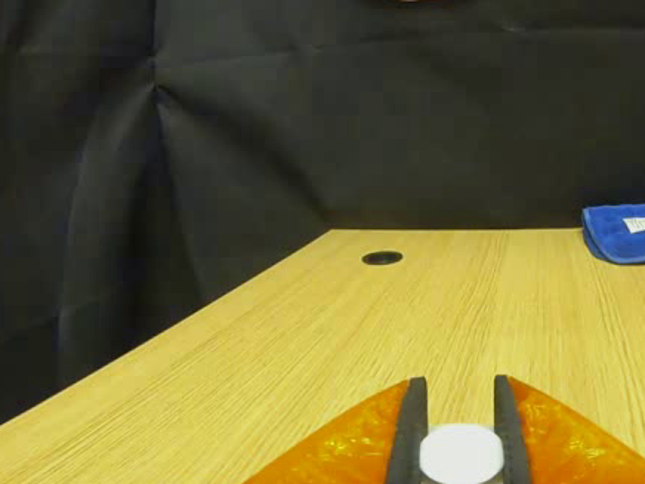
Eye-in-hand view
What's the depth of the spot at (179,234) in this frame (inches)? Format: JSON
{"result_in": 35}
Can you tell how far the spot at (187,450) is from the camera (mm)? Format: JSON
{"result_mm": 296}
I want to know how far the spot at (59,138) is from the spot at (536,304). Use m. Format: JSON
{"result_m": 0.67}
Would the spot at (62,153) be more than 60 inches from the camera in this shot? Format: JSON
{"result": false}
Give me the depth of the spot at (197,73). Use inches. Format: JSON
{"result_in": 30}
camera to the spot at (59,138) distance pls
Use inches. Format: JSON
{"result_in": 23}
